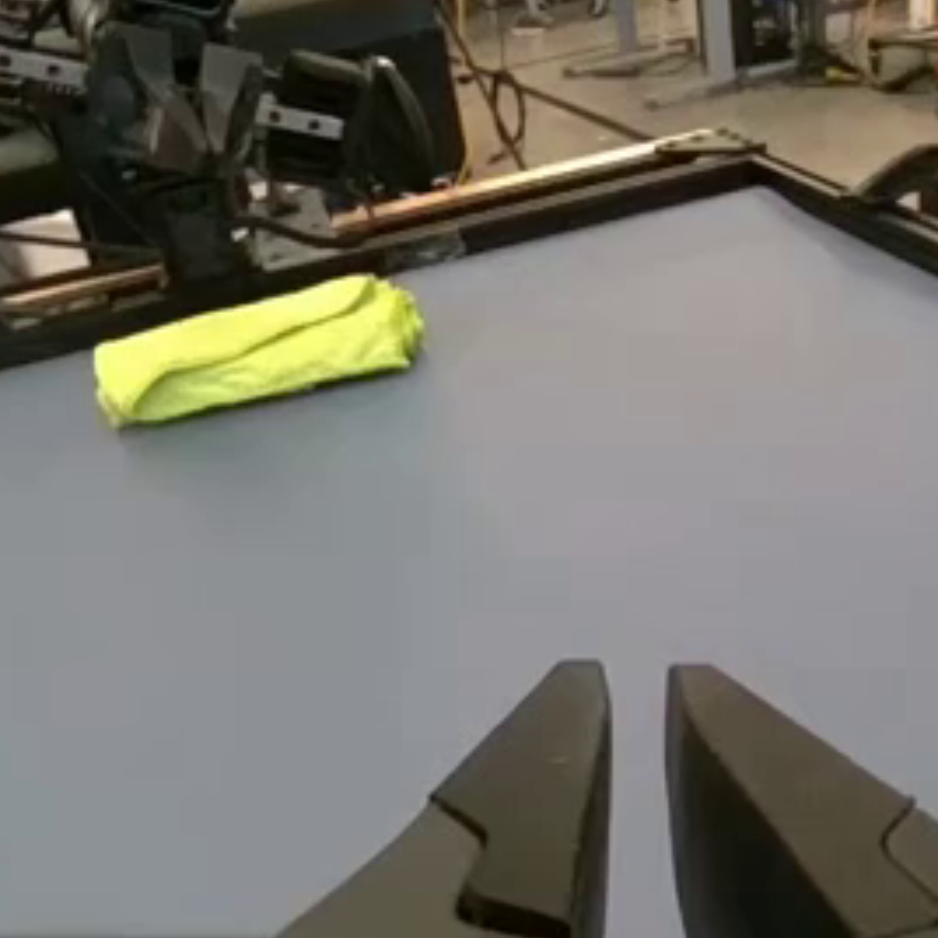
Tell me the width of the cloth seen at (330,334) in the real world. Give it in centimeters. 5.4 cm
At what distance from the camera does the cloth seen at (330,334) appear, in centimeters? 63.0 cm
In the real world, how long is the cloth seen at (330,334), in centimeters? 17.9 cm
